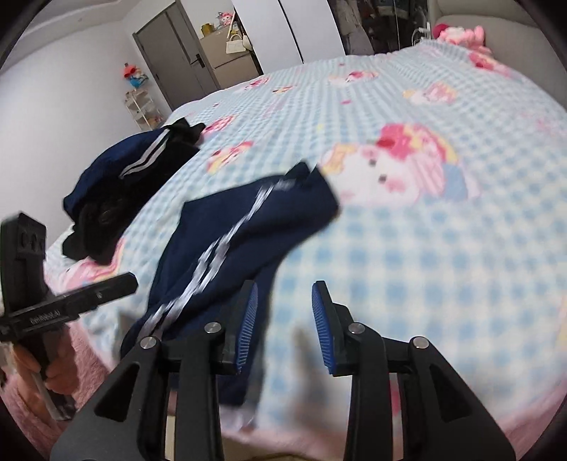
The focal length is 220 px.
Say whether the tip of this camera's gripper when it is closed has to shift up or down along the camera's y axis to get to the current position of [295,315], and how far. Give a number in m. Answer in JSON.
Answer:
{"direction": "down", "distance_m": 0.030}

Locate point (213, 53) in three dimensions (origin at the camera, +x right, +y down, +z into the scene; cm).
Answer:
(-70.1, -179.6, 157.7)

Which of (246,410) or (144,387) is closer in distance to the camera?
(144,387)

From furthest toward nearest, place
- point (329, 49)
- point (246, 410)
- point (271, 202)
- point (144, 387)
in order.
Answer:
point (329, 49) > point (271, 202) > point (246, 410) > point (144, 387)

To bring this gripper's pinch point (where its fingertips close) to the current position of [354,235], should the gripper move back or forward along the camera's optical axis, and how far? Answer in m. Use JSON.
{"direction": "forward", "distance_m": 0.059}

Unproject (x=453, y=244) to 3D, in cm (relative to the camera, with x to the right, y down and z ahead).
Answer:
(14.5, 1.2, 14.1)

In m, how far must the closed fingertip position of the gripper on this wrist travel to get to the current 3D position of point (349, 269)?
0.066

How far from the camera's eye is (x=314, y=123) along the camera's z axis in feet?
1.343

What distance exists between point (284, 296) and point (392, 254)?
96 mm

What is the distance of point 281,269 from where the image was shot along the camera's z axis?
0.196 metres

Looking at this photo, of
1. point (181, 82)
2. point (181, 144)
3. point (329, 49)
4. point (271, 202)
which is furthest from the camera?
point (181, 82)

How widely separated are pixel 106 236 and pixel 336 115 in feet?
1.833

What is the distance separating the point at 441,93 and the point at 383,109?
185 millimetres

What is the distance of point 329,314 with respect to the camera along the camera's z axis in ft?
0.291

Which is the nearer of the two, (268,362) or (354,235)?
(268,362)

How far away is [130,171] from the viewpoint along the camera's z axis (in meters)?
0.377

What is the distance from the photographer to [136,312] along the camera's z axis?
0.211m

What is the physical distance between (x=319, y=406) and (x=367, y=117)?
0.454 m

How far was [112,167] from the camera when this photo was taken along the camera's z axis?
1.104 ft

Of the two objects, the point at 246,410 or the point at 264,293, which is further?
the point at 264,293

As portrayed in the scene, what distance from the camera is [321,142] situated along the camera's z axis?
34.5 centimetres

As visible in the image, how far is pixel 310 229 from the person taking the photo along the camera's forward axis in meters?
0.210

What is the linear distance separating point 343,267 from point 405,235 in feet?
0.205

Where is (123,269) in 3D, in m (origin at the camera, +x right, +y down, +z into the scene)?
(-0.263, 0.064, 0.285)

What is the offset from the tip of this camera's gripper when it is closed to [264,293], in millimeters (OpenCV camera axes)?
(-16, 18, 54)

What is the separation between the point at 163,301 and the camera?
190 mm

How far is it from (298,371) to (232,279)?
10.0 centimetres
